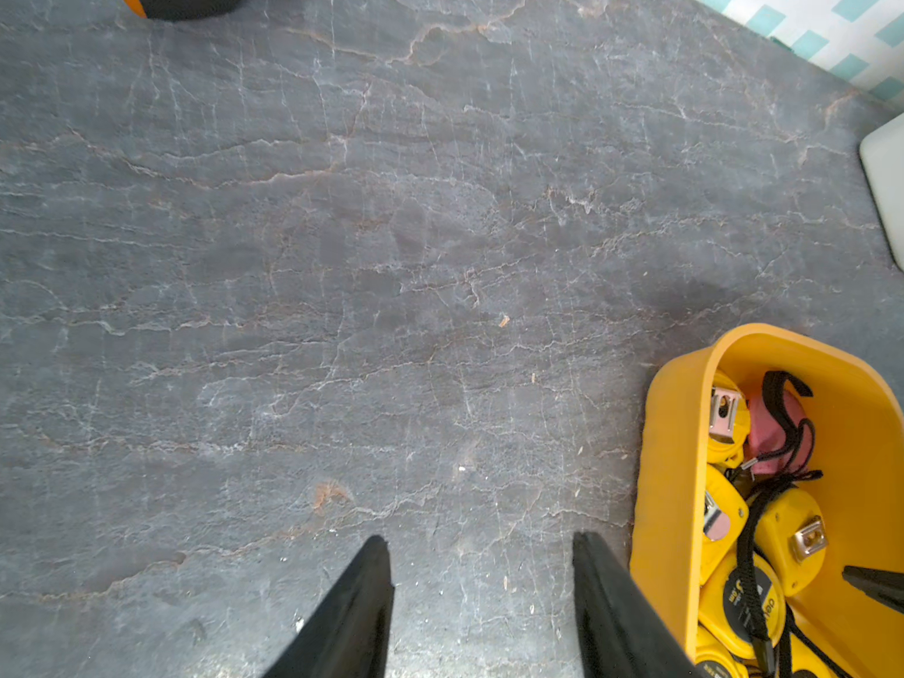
To aim the TCP right at the tape measure at (726, 673), is that up or down in the image? Answer: down
Along the direction of approach, how far does the tape measure at (726, 673) lie ahead of the tips? Answer: 53 mm
Does the tape measure at (726, 673) appear on the left or right relative to the tool tip? Answer: right
